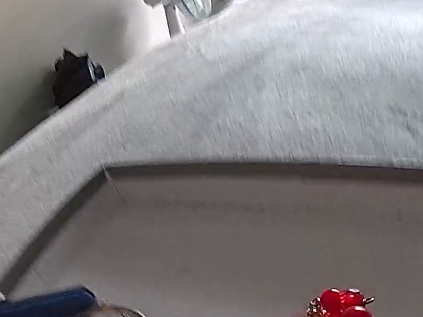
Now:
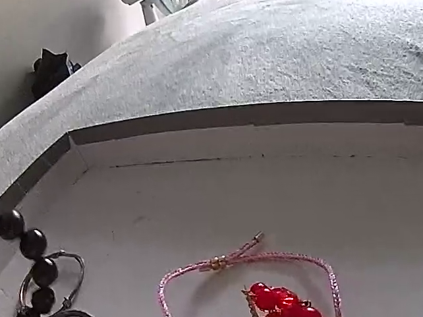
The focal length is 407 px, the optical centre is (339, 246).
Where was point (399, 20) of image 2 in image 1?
out of view
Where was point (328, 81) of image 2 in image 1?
[368, 122]
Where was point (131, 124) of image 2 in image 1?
[172, 166]
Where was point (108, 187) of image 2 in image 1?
[147, 228]
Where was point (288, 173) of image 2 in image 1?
[336, 232]
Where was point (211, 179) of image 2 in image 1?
[256, 231]
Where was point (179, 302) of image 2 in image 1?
out of view
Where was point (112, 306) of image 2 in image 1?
out of view
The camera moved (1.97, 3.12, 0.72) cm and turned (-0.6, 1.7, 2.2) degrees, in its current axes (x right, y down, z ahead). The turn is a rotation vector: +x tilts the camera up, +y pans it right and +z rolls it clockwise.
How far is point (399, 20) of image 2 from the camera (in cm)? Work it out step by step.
In image 1: out of view, so can't triangulate
Depth by eye ≈ 44.6 cm
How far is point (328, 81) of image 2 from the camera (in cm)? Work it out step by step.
In image 1: (368, 122)
Lens distortion: too large to triangulate
Depth by eye ≈ 32.7 cm
